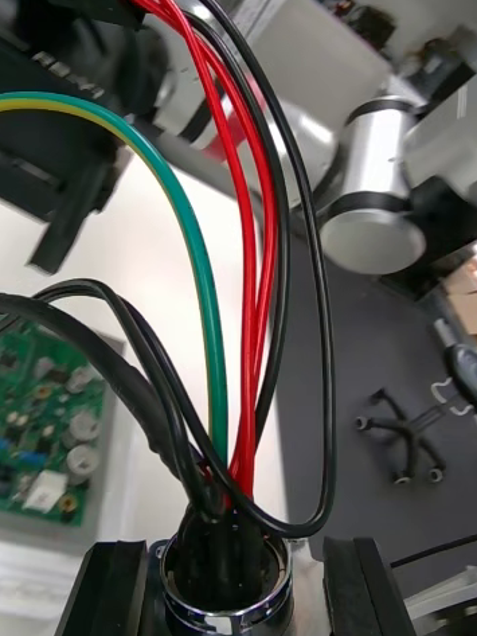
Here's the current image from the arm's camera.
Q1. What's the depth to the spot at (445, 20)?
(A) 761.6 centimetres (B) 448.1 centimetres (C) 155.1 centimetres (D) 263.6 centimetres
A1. D

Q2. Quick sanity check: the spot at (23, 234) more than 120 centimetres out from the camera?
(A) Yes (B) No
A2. B

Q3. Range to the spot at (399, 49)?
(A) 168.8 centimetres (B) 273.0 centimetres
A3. B

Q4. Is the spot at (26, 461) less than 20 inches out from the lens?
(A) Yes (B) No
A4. A

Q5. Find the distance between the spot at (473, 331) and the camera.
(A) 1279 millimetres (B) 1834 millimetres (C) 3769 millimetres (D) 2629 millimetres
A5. D

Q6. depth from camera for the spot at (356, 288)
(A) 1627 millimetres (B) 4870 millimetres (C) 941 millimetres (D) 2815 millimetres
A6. D

